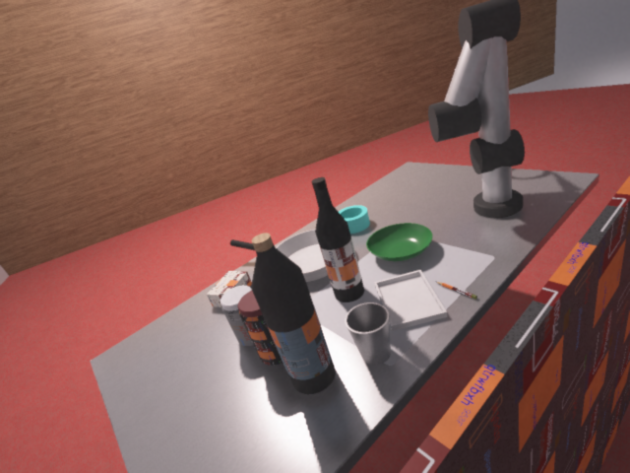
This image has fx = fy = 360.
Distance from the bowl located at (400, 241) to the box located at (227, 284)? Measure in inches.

19.6 inches

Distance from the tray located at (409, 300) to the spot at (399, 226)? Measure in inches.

11.6 inches

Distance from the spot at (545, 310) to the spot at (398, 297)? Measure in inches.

17.4 inches

